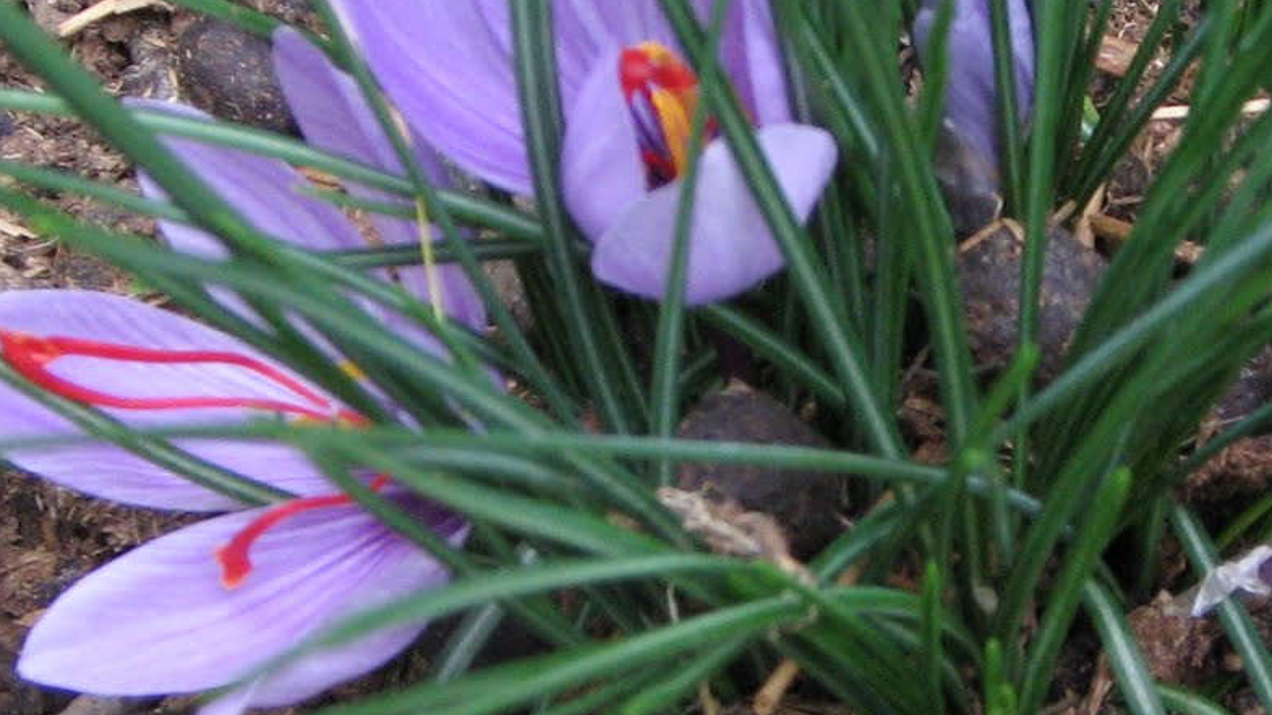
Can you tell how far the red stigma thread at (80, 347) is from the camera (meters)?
about 0.213 meters
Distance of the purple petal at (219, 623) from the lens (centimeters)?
about 21.9 centimeters
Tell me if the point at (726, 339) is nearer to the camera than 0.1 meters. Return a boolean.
false
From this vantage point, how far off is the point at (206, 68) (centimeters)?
about 29.5 centimeters
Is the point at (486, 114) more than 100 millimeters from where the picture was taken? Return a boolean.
true
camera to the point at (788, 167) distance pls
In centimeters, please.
about 20.3 centimeters
